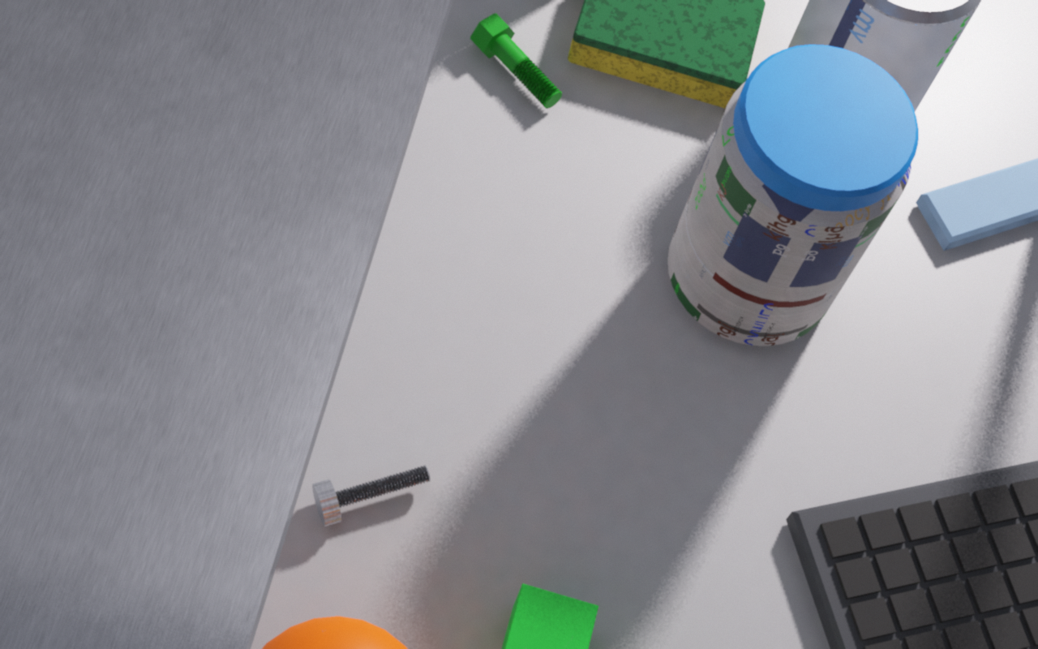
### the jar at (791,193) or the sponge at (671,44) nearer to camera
the jar

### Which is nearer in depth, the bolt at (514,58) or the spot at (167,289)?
the bolt at (514,58)

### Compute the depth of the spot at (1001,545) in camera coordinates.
about 0.707 meters

